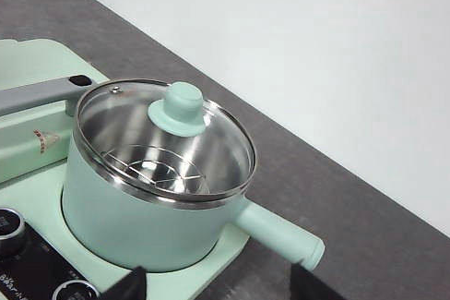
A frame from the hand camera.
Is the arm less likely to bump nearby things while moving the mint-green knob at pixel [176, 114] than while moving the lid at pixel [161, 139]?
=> yes
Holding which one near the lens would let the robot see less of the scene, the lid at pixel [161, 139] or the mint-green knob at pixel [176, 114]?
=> the lid
